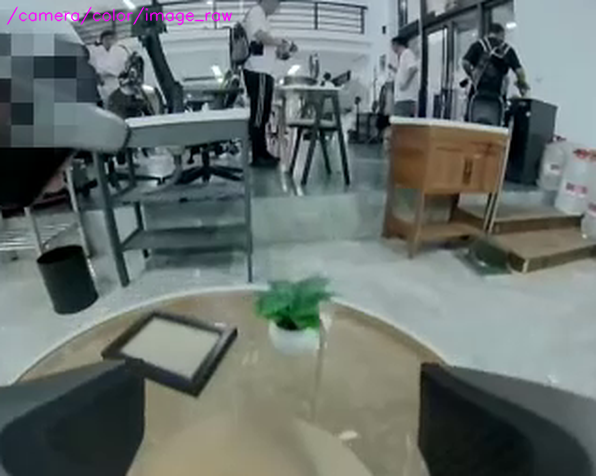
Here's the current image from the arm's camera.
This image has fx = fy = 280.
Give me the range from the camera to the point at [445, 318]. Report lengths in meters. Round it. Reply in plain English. 1.1 meters.
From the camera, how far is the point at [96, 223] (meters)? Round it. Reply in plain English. Looks like 1.4 meters.
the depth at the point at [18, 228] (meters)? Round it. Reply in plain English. About 1.4 meters from the camera.
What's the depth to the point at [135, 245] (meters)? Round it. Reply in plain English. Close to 1.3 meters.
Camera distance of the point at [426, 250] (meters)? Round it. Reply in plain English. Roughly 1.7 meters from the viewpoint.
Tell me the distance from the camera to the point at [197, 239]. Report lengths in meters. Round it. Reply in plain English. The point at [197, 239] sits about 1.3 meters away.
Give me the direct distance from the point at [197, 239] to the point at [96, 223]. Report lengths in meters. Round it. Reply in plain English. ~0.7 meters
